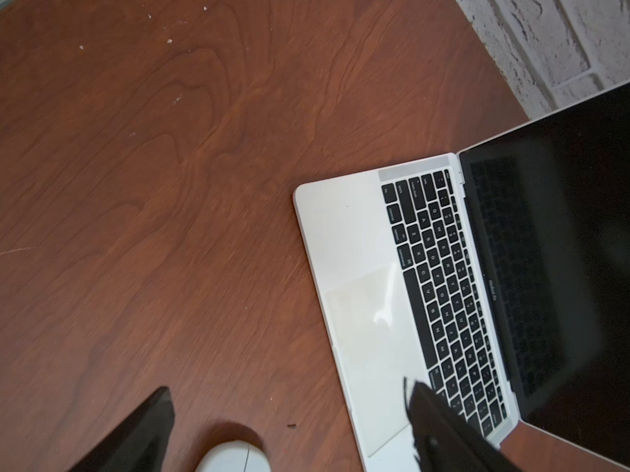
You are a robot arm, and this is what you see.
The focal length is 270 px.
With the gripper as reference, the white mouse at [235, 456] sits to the left.
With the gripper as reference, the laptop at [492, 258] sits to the right.
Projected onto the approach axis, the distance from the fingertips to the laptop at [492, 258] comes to 20.2 cm.
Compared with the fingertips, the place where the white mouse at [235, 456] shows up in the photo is lower.
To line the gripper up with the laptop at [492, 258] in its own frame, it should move 23.0 cm to the right and 6.5 cm down.
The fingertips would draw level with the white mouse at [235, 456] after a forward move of 3.1 cm.
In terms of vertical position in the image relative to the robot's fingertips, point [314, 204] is further up.
